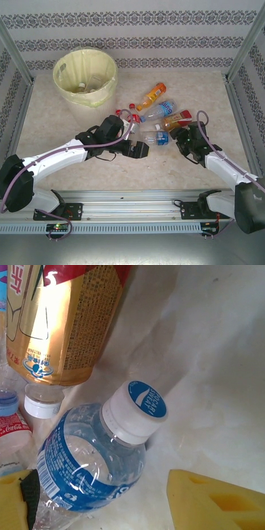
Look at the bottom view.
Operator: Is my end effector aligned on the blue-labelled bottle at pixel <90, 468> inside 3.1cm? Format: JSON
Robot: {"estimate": true}
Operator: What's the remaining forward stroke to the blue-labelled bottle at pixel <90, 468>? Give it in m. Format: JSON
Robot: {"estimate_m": 0.023}
